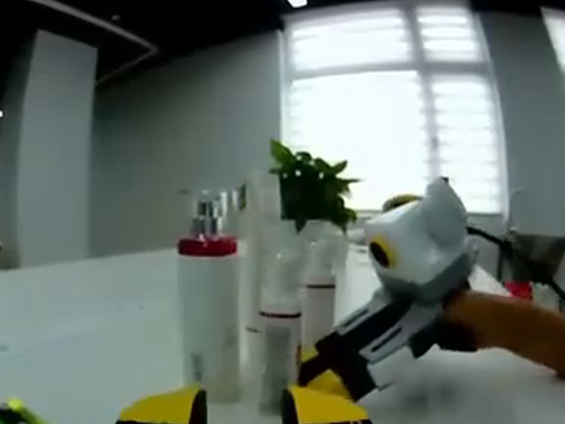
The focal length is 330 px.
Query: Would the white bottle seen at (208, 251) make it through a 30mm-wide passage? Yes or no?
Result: no
